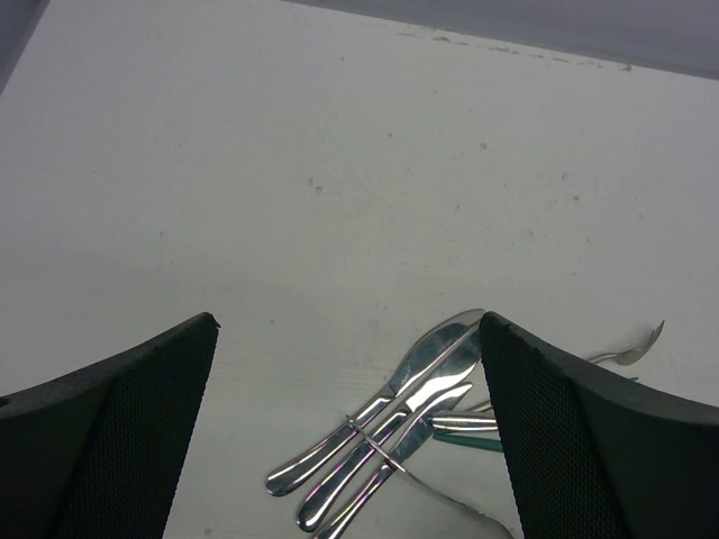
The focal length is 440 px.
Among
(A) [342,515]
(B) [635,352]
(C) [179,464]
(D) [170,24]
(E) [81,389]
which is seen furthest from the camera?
(D) [170,24]

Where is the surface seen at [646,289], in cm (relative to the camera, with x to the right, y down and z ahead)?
(26.9, 1.6, 41.6)

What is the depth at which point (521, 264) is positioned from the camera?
1.340ft

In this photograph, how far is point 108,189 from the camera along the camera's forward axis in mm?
383

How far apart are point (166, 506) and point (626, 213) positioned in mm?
479

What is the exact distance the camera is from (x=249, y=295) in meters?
0.364

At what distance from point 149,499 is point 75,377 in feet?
0.114

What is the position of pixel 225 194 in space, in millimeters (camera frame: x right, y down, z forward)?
(-128, -71, 396)

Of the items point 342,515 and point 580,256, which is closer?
point 342,515

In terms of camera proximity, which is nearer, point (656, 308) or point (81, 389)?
point (81, 389)

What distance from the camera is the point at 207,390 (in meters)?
0.333

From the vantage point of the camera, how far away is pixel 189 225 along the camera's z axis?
381 millimetres

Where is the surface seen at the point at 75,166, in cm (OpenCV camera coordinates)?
(-26.0, -9.5, 38.8)

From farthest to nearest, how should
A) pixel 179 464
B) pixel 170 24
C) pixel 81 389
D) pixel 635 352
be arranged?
1. pixel 170 24
2. pixel 635 352
3. pixel 179 464
4. pixel 81 389

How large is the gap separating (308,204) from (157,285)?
0.479 feet

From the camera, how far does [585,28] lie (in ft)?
1.747

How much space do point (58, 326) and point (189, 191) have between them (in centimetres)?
15.0

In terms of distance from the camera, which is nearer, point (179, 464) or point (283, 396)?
point (179, 464)

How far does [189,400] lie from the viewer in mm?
124

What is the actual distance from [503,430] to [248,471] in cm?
25.1

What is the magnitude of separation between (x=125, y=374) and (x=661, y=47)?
2.254 ft

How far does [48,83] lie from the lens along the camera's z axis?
1.365 ft

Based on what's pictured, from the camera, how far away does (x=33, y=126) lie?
39.7 centimetres
